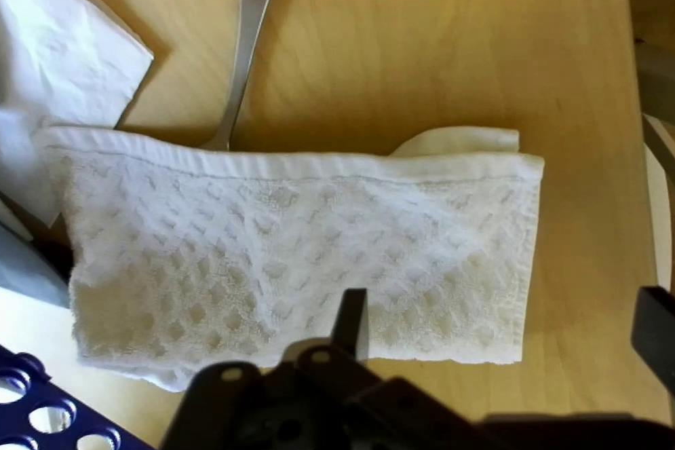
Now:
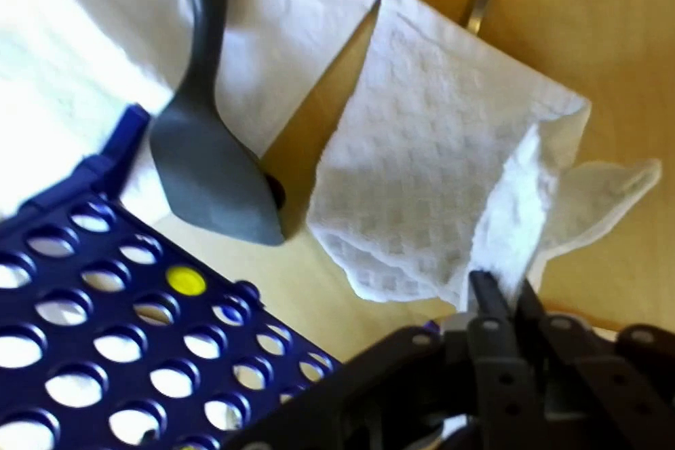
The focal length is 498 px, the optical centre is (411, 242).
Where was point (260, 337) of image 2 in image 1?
[42, 412]
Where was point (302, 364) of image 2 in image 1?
[88, 440]
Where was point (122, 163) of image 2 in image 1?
out of view
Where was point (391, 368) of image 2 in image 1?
on the gripper
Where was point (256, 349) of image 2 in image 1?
[28, 428]
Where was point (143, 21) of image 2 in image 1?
out of view
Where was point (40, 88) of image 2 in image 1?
out of view
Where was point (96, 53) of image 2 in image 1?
out of view
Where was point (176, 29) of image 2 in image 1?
out of view
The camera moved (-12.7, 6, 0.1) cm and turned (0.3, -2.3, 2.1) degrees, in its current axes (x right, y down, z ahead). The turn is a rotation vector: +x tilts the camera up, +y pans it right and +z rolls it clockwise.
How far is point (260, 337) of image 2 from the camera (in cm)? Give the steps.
Same point in image 1: (42, 412)
Lens distortion: small
With the camera's turn undone = (42, 412) rotated by (-0.3, 2.3, -2.1) degrees = (78, 423)
Disparity in x = 78 − 260 = -182 px
Pixels from centre = 78 − 411 = -333 px
Depth = (focal length × move right − pixels from centre × move ahead) / disparity = (498 × (-12.7) − (-333) × 0.1) / (-182) = (-6324.6 − (-33.3)) / (-182) = -6291.3 / (-182) = 34.6 cm
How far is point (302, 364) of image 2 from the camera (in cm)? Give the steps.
Same point in image 1: (88, 440)
Lens distortion: small
With the camera's turn undone = (88, 440) rotated by (-0.3, 2.3, -2.1) degrees = (122, 449)
Disparity in x = 122 − 302 = -180 px
Pixels from centre = 122 − 411 = -289 px
Depth = (focal length × move right − pixels from centre × move ahead) / disparity = (498 × (-12.7) − (-289) × 0.1) / (-180) = (-6324.6 − (-28.9)) / (-180) = -6295.7 / (-180) = 35.0 cm
